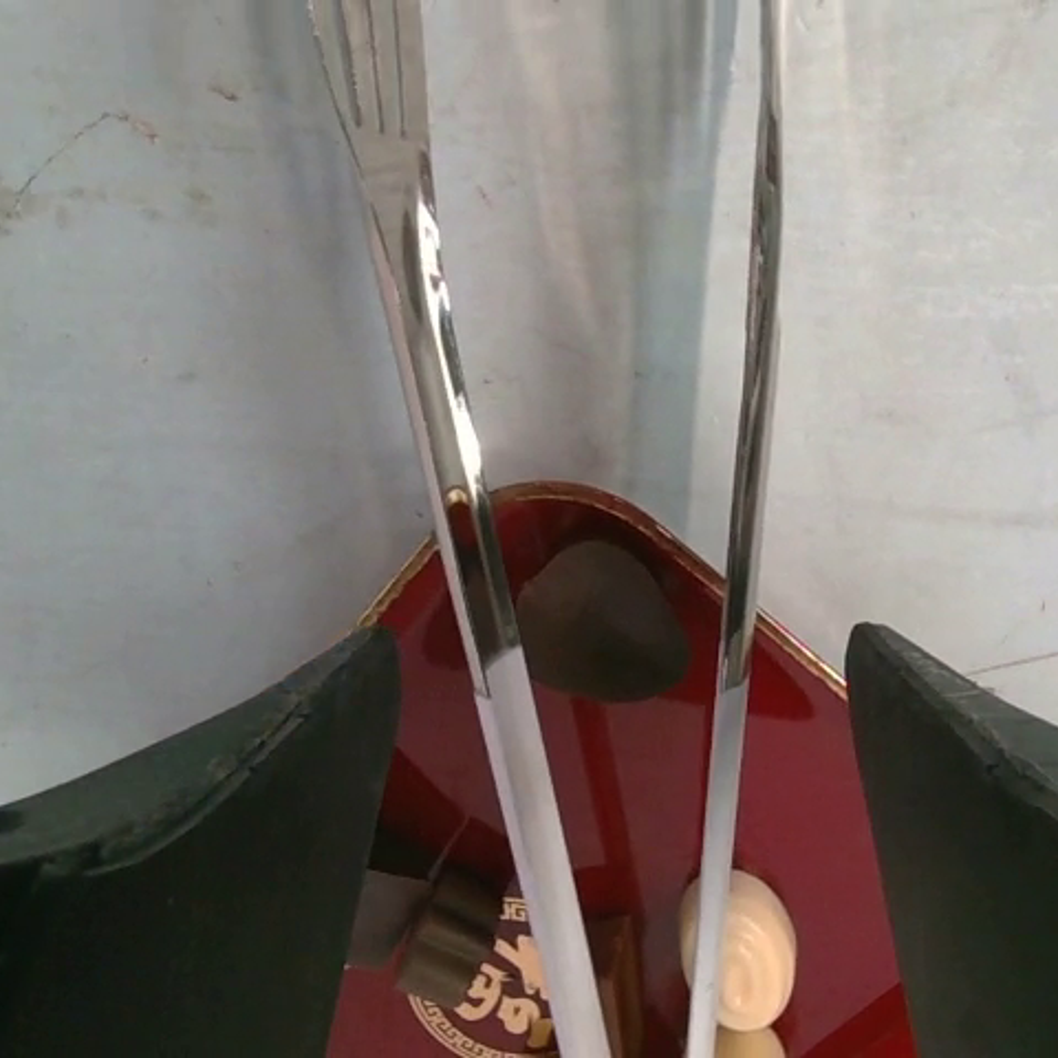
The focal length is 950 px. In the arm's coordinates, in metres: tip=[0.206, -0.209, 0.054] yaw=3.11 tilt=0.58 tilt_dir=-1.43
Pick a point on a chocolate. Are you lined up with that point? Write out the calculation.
Chocolate: at (589, 624)
Spot straight below the gripper: (639, 582)
Error right in the picture ~ -0.010 m
Error up in the picture ~ -0.008 m
Picture right, in the arm's axes = (cos(yaw), sin(yaw)) = (cos(3.11), sin(3.11)) = (-1.000, 0.032)
Picture up, in the arm's axes = (-sin(yaw), cos(yaw)) = (-0.032, -1.000)
Move = error right * picture right + error up * picture up = -0.010 * (-1.000, 0.032) + (-0.008) * (-0.032, -1.000) = (0.010, 0.008) m
New position = tip + move = (0.206, -0.209) + (0.010, 0.008) = (0.216, -0.201) m
Distance to move = sqrt(0.010**2 + 0.008**2) = 0.013 m
Lined up (within 0.02 m)? 0.013 < 0.02, so yes
